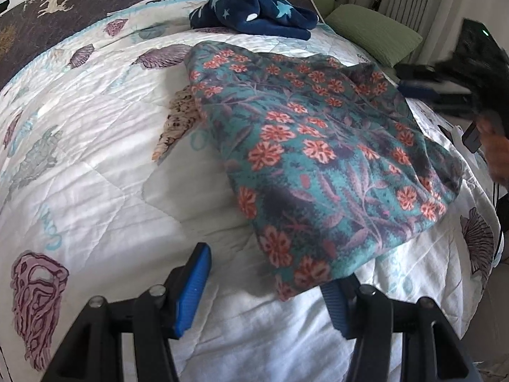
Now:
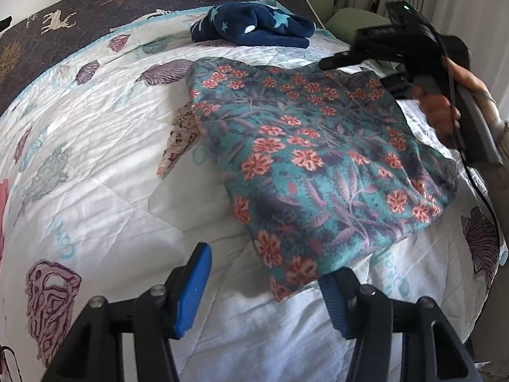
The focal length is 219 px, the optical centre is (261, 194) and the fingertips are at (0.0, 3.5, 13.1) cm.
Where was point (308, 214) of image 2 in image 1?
[322, 213]
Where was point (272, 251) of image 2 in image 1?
[280, 250]
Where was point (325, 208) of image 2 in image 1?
[339, 204]
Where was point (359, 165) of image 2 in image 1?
[369, 159]
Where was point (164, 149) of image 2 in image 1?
[160, 133]
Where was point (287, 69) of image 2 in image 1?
[290, 58]
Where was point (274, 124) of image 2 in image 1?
[281, 111]
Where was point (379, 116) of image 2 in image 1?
[385, 111]
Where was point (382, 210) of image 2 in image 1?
[393, 207]
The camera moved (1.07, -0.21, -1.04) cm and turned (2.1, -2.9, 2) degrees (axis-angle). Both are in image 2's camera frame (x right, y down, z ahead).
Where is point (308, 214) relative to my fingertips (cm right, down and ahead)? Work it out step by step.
In image 1: (322, 213)
Lens distortion: small
With the camera's turn undone = (322, 213) rotated by (-2.1, 2.9, -2) degrees = (335, 219)
Parallax in x = 335 - 308 = 27 px
Pixels from centre = 335 - 261 = 74 px
Depth = (focal length * move right - pixels from centre * move ahead) / parallax = (219 * 1.07 - 74 * (-1.04)) / 27 = (234.33 - (-76.96)) / 27 = 311.29 / 27 = 11.5 cm
Right of the camera = (x - centre x) * depth / focal length = (308 - 261) * 11.5 / 219 = 2.5 cm
Down from the camera = (y - centre y) * depth / focal length = (214 - 194) * 11.5 / 219 = 1.1 cm
Offset = (right, down, depth) - fingertips = (2.5, 1.1, 11.5) - (0.0, 3.5, 13.1) = (2.5, -2.4, -1.6) cm
Would closing now pinch that exact spot? no
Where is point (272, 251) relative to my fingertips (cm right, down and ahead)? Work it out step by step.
In image 1: (280, 250)
Lens distortion: small
With the camera's turn undone = (280, 250) rotated by (-2.1, 2.9, -2) degrees = (294, 258)
Parallax in x = 294 - 272 = 22 px
Pixels from centre = 294 - 261 = 33 px
Depth = (focal length * move right - pixels from centre * move ahead) / parallax = (219 * 1.07 - 33 * (-1.04)) / 22 = (234.33 - (-34.32)) / 22 = 268.65 / 22 = 12.2 cm
Right of the camera = (x - centre x) * depth / focal length = (272 - 261) * 12.2 / 219 = 0.6 cm
Down from the camera = (y - centre y) * depth / focal length = (251 - 194) * 12.2 / 219 = 3.2 cm
Offset = (right, down, depth) - fingertips = (0.6, 3.2, 12.2) - (0.0, 3.5, 13.1) = (0.6, -0.3, -0.9) cm
Would closing now pinch that exact spot? yes
